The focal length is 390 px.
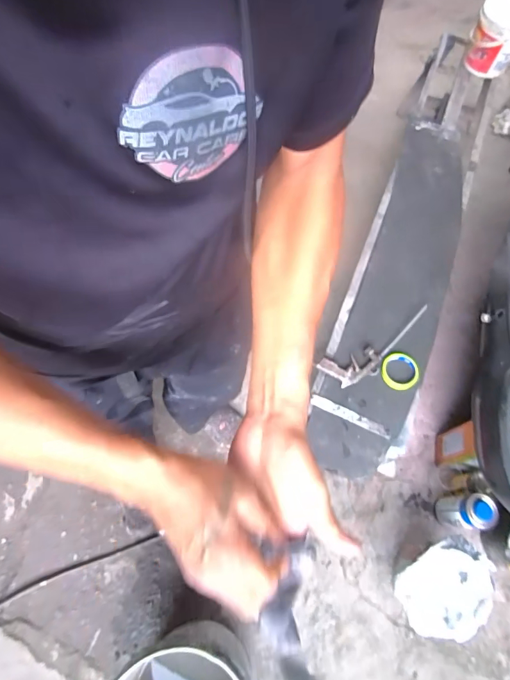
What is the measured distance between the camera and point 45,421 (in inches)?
11.74

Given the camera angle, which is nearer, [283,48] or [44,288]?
[283,48]

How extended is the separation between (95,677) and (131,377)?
943mm

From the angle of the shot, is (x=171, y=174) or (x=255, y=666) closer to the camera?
(x=171, y=174)

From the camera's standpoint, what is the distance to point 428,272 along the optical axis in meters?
1.12

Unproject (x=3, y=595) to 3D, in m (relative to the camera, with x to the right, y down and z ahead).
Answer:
(-0.668, 0.680, 1.107)

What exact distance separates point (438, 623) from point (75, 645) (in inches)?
35.42

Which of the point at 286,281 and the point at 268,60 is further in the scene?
the point at 286,281

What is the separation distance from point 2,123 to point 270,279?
0.24 metres

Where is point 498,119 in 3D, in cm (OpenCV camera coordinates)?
(115.5, -104.5, 176.0)

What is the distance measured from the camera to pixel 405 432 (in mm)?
925

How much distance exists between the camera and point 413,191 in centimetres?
127.3

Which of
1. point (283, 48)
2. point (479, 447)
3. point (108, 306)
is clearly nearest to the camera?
point (283, 48)

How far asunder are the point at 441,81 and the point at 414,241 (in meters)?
1.07

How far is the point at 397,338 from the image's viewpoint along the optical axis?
3.306ft

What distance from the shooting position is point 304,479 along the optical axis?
333mm

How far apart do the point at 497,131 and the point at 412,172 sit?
863 millimetres

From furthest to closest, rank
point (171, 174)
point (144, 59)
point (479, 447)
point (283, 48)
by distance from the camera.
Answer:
1. point (479, 447)
2. point (171, 174)
3. point (283, 48)
4. point (144, 59)

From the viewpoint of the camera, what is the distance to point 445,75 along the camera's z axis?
1702mm

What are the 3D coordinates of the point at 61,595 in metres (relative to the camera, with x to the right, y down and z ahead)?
(-0.515, 0.681, 1.104)

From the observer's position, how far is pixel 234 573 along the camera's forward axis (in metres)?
0.29

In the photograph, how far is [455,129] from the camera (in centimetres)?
131.1

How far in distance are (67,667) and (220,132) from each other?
1.29 metres
